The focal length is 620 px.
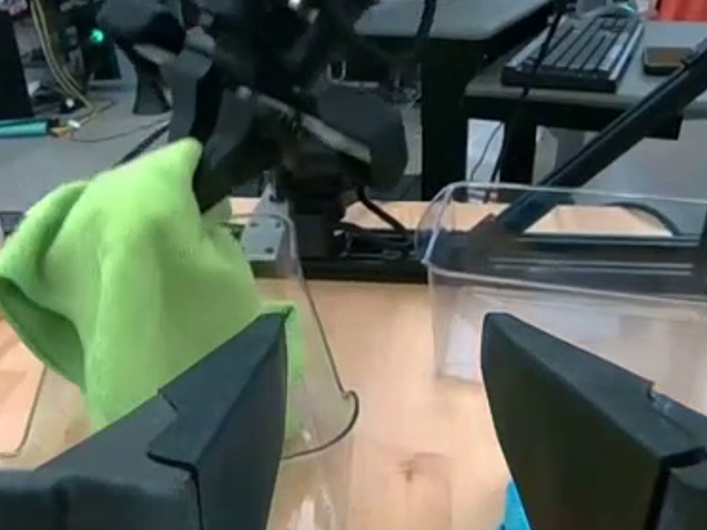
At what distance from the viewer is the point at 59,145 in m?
3.610

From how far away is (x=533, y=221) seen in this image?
0.540 metres

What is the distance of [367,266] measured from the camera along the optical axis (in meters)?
0.587

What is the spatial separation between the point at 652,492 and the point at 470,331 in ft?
1.268

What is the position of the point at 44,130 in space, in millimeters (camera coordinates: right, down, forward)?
(-1984, -866, 3831)

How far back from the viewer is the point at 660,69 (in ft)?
3.055

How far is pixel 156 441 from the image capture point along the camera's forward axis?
0.063 metres

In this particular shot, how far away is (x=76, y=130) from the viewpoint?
3840 millimetres

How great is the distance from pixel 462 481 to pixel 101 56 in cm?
493.4

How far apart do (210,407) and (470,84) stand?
93.9cm

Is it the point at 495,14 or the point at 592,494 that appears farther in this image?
the point at 495,14

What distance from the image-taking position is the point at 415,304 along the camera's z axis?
561 millimetres

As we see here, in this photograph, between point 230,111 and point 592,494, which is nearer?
point 592,494

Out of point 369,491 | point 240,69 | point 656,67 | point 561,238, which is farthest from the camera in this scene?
point 656,67

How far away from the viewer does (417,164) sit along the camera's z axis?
3.537 feet

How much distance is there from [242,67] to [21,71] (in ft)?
13.811

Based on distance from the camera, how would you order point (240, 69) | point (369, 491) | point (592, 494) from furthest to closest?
point (369, 491)
point (240, 69)
point (592, 494)

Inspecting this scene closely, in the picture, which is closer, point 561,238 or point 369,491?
point 369,491

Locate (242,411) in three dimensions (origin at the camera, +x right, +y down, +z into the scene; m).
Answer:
(-0.013, 0.017, 0.073)

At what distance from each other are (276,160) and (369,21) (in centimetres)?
77.8

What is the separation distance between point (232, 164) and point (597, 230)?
355 mm

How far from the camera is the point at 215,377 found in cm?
7.9

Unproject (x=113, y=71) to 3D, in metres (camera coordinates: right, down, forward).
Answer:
(-1.855, -1.495, 4.613)
